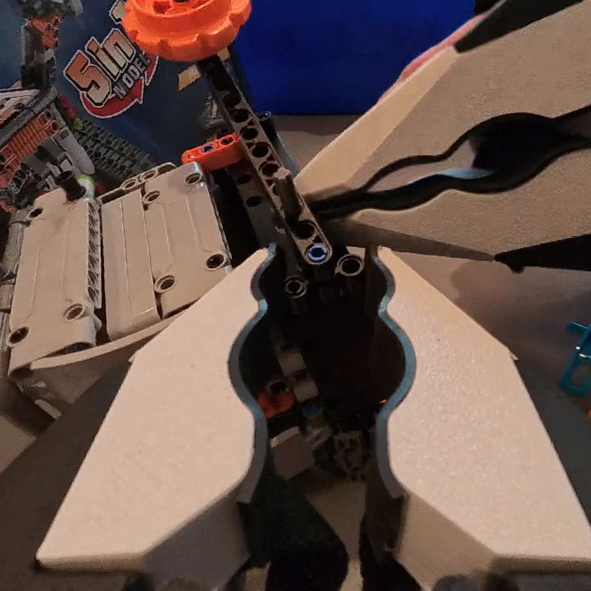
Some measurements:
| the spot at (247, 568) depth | 197 mm |
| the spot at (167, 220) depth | 176 mm |
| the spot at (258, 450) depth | 76 mm |
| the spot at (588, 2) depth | 127 mm |
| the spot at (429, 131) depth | 137 mm |
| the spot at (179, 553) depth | 65 mm |
